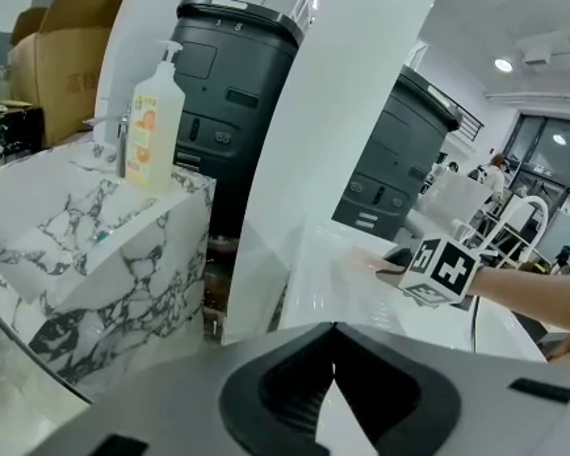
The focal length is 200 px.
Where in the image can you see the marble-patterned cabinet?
(103, 255)

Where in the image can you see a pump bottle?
[151, 117]

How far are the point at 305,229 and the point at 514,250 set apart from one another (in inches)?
106.75

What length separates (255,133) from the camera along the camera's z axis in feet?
2.375

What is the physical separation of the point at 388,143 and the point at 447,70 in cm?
656.2

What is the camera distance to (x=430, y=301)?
0.220 metres

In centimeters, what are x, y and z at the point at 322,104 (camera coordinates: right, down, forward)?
(6.9, -25.9, 37.1)

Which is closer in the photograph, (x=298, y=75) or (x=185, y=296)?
(x=298, y=75)

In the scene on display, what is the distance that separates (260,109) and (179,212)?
1.720ft

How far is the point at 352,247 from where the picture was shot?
1.429 feet

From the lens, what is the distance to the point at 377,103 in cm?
34.7

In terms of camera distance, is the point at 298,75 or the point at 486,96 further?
the point at 486,96

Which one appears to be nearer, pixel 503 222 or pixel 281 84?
pixel 503 222

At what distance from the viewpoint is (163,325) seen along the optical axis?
405 mm

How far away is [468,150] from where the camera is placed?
450.3cm

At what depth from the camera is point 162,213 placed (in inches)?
12.28

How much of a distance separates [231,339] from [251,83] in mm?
1008

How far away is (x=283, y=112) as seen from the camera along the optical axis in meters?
0.393

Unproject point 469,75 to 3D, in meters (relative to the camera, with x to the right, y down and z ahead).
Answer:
(5.203, -4.717, 3.401)
